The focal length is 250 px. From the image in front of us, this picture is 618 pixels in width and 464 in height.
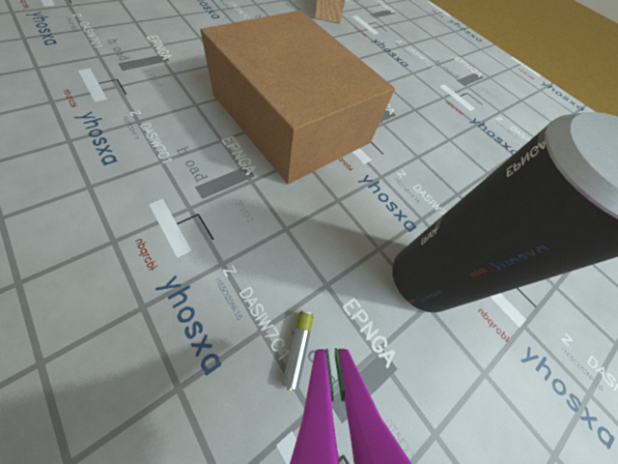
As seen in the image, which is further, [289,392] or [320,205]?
[320,205]

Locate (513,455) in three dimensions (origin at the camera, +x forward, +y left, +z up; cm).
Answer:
(15.5, -12.5, -13.6)

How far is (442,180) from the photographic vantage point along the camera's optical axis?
255 mm

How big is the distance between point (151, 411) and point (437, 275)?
0.178 meters

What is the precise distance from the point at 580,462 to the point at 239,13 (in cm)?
55.2

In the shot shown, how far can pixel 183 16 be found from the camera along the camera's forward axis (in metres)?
0.325

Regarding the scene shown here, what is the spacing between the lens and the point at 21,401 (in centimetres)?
13.5

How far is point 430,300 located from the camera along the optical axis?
0.545 ft

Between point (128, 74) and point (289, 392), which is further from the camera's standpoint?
point (128, 74)

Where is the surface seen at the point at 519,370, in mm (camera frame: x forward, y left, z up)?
(179, -149, -98)

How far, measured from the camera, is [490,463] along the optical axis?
0.151 metres

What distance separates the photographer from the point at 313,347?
167 mm

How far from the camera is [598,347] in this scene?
0.641 ft

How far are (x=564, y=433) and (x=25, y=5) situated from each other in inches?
25.16

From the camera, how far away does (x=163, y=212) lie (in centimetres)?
19.6

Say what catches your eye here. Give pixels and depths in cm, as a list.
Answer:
- box [294,90]: 19.1 cm
- can [521,219]: 9.7 cm
- battery [297,351]: 15.5 cm

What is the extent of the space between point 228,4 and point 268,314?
0.427 m
